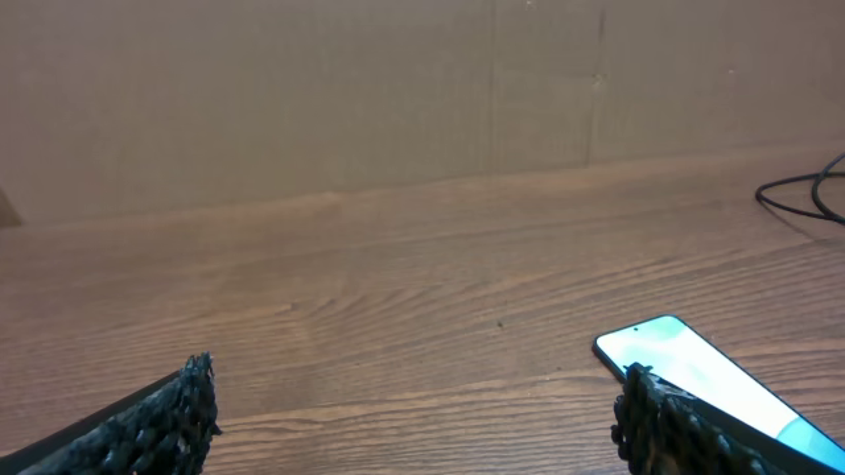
> fingers to the phone seen at [658, 343] how far
1. 498 millimetres 2. 277 millimetres
2
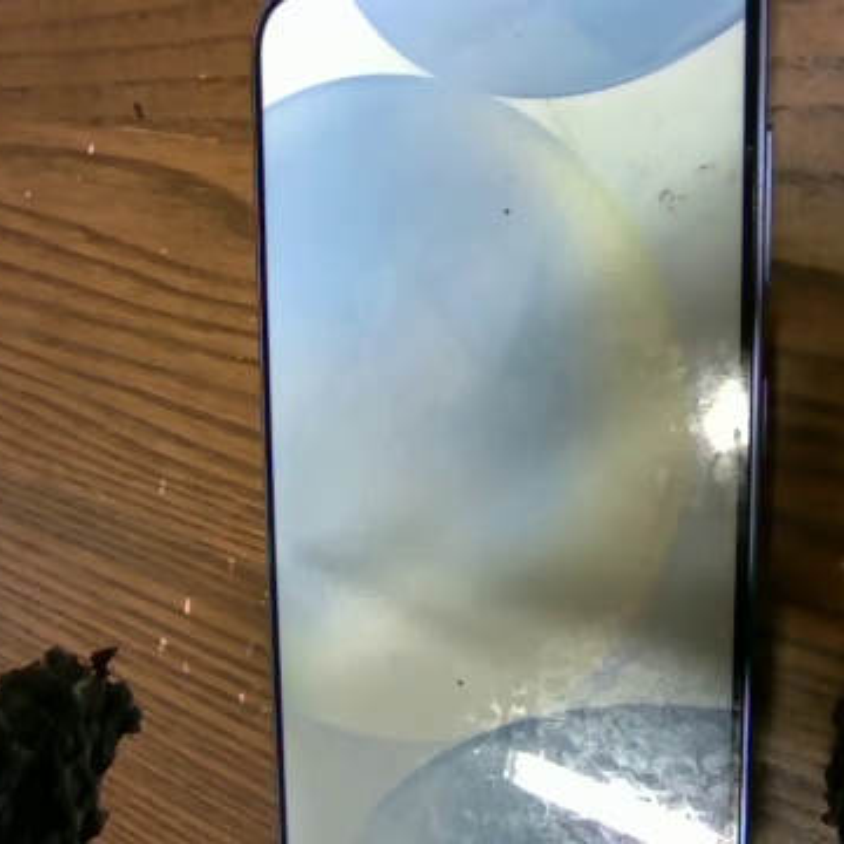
> fingers to the phone seen at [514, 144] how far
1. 23 millimetres 2. 42 millimetres 3. 75 millimetres 4. 13 millimetres
3
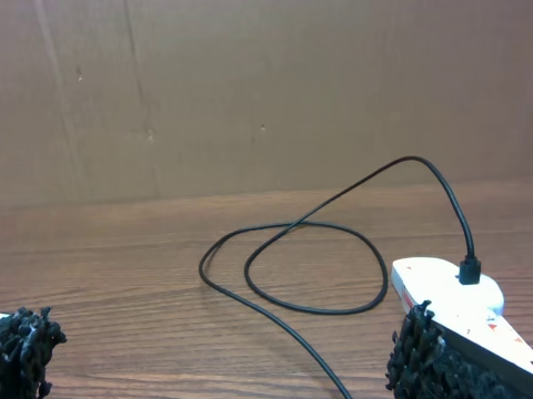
> fingers to the black plug seen at [469, 273] how far
1. 591 millimetres 2. 270 millimetres 3. 124 millimetres
2
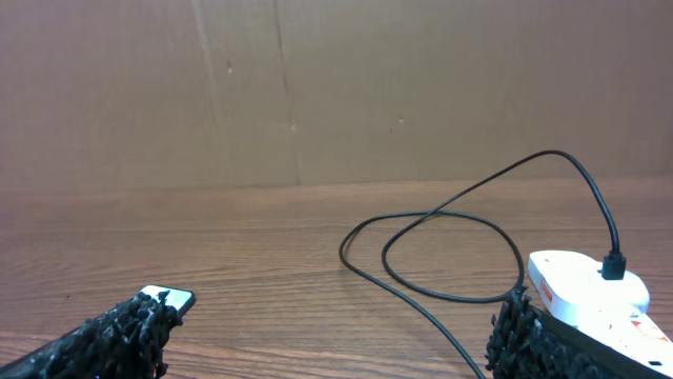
> fingers to the black plug seen at [613, 270] how far
1. 561 millimetres 2. 290 millimetres 3. 1086 millimetres
2
